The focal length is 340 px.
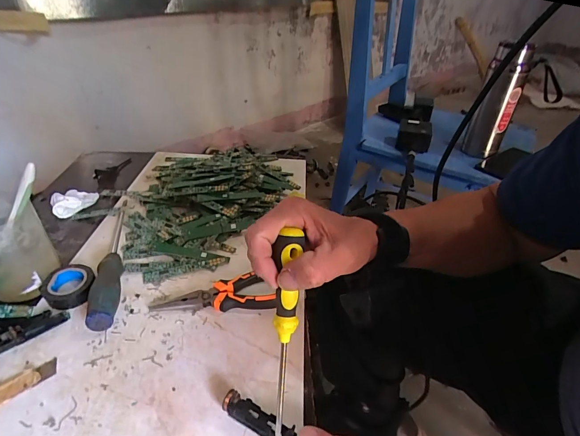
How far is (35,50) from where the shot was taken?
90.9 cm

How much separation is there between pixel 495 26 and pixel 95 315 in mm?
2218

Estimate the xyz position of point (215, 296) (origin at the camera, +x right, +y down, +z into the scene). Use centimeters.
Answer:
(-8.5, 8.9, 38.8)

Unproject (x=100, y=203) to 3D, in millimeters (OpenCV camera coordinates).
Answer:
(-304, -23, 552)

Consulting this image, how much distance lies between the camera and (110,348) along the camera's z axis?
344 millimetres

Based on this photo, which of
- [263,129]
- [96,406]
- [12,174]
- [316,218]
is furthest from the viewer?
[263,129]

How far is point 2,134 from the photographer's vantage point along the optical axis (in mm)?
975

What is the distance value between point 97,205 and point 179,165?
0.483 ft

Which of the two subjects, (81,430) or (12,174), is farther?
(12,174)

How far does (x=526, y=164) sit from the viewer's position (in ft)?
1.139

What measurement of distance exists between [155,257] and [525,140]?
2.881 feet

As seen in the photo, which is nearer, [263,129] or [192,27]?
[192,27]

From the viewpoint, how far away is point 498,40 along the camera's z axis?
185.3 cm

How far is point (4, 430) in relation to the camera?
281 millimetres

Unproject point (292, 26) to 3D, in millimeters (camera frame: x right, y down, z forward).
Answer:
(8, -565, 1010)

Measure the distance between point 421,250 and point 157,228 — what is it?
33.9 centimetres

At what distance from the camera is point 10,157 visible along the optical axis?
3.321 ft

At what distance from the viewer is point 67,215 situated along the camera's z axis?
0.513 metres

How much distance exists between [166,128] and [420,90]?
1210mm

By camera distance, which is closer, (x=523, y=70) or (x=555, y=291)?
(x=555, y=291)

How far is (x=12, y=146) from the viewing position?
3.292 feet

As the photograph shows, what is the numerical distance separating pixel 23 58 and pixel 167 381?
101.5 centimetres

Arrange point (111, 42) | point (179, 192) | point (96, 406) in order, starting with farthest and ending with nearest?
point (111, 42) → point (179, 192) → point (96, 406)
